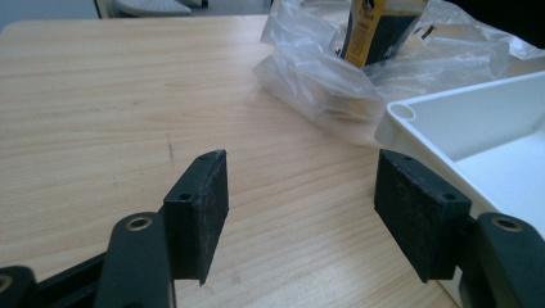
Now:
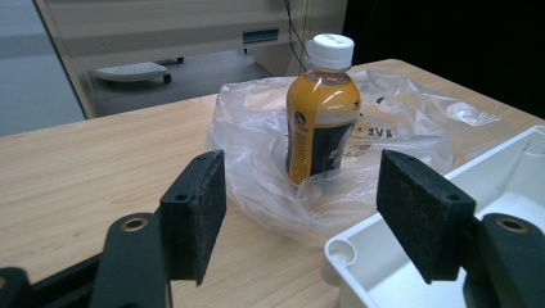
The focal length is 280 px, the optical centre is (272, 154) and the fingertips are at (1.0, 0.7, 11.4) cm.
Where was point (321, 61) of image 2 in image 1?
out of view
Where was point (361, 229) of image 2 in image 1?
[420, 100]
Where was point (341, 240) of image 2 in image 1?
[401, 105]
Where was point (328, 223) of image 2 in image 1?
[388, 94]
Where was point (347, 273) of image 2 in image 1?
[408, 125]
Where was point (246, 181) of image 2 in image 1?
[309, 58]
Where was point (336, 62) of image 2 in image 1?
out of view
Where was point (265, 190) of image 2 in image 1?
[328, 63]
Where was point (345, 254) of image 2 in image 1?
[405, 114]
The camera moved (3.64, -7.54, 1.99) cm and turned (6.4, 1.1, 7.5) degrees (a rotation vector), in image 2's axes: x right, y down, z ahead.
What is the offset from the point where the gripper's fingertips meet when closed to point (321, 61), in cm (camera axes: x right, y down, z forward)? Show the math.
In image 1: out of view, so can't triangulate
Depth by eye ~ 19.6 cm
Right of the camera = (x - centre x) * depth / focal length = (321 - 272) * 19.6 / 280 = 3.4 cm
Down from the camera = (y - centre y) * depth / focal length = (61 - 154) * 19.6 / 280 = -6.5 cm
From the fingertips = (right, down, depth) - fingertips = (3.4, -6.5, 19.6) - (1.0, 0.7, 11.4) = (2.4, -7.2, 8.2) cm
If I closed now, would that point be between the fingertips? no
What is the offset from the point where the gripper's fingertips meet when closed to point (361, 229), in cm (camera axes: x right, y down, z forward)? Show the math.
In image 1: (420, 100)
Lens distortion: small
Corrected for the turn = (420, 100) rotated by (-6.4, -1.1, -7.5) degrees = (405, 114)
Parallax in y = 114 - 229 = -115 px
Pixels from centre = 114 - 154 = -40 px
Depth = (focal length * move down - pixels from centre * move ahead) / parallax = (280 * (-7.54) - (-40) * 1.99) / (-115) = (-2111.2 - (-79.6)) / (-115) = -2031.6 / (-115) = 17.7 cm
Right of the camera = (x - centre x) * depth / focal length = (361 - 272) * 17.7 / 280 = 5.6 cm
Down from the camera = (y - centre y) * depth / focal length = (229 - 154) * 17.7 / 280 = 4.7 cm
From the fingertips = (right, down, depth) - fingertips = (5.6, 4.7, 17.7) - (1.0, 0.7, 11.4) = (4.6, 4.0, 6.3) cm
If I closed now, would that point be between the fingertips? no
